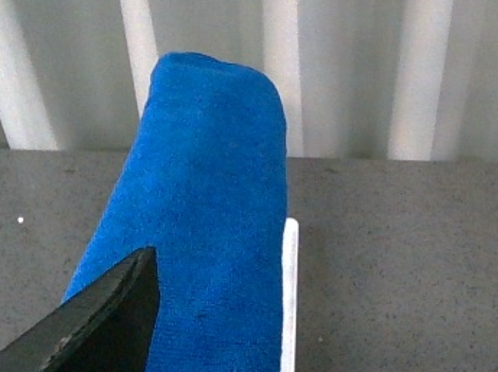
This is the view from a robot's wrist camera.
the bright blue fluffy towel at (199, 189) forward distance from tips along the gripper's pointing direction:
7.7 in
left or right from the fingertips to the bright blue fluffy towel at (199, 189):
left
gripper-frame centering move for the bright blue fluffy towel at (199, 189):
left 3.4 in; down 4.4 in
